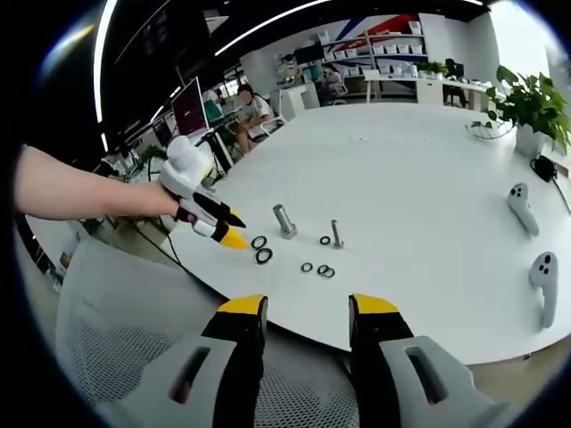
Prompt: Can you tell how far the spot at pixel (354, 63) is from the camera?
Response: Approx. 404.2 cm.

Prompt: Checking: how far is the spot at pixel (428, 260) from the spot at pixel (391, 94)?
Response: Approx. 555.2 cm.

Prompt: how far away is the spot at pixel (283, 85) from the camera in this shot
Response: Approx. 428.2 cm.

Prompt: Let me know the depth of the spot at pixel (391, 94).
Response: Approx. 400.0 cm.

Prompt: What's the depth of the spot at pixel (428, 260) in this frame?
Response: Approx. 23.6 cm.

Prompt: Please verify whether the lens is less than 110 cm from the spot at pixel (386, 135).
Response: Yes.

